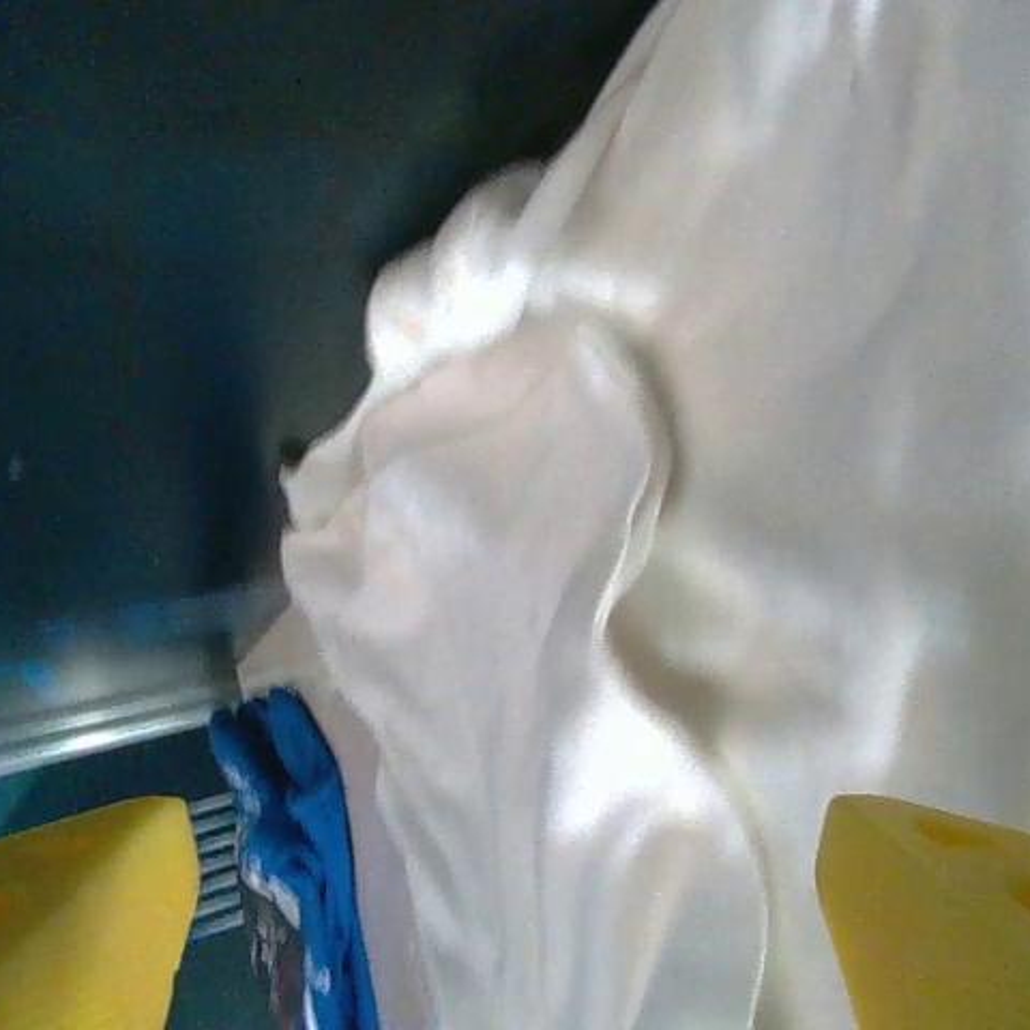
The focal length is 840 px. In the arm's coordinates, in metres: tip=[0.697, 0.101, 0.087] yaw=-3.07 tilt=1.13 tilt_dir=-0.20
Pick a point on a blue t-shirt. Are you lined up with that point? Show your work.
Blue t-shirt: at (286, 859)
Going straight down, the gripper lands at: (900, 719)
Gap right in the picture: about -0.338 m
Gap up in the picture: about -0.218 m
Picture right, in the arm's axes = (cos(yaw), sin(yaw)) = (cos(-3.07), sin(-3.07)) = (-0.997, -0.072)
Picture up, in the arm's axes = (-sin(yaw), cos(yaw)) = (0.072, -0.997)
Move = gap right * picture right + gap up * picture up = -0.338 * (-0.997, -0.072) + (-0.218) * (0.072, -0.997) = (0.321, 0.242) m
Target = tip + move = (0.697, 0.101) + (0.321, 0.242) = (1.018, 0.343) m
Length of the move = sqrt(0.321^2 + 0.242^2) = 0.402 m
Lined up (within 0.02 m)? 0.402 >= 0.02, so no
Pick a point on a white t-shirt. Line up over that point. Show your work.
White t-shirt: at (769, 430)
Going straight down, the gripper lands at: (900, 719)
Gap right in the picture: about -0.026 m
Gap up in the picture: about 0.039 m
Picture right, in the arm's axes = (cos(yaw), sin(yaw)) = (cos(-3.07), sin(-3.07)) = (-0.997, -0.072)
Picture up, in the arm's axes = (-sin(yaw), cos(yaw)) = (0.072, -0.997)
Move = gap right * picture right + gap up * picture up = -0.026 * (-0.997, -0.072) + 0.039 * (0.072, -0.997) = (0.029, -0.037) m
Target = tip + move = (0.697, 0.101) + (0.029, -0.037) = (0.726, 0.064) m
Length of the move = sqrt(0.029^2 + (-0.037)^2) = 0.047 m
Lined up to begin with (within 0.02 m)? 0.047 >= 0.02, so no
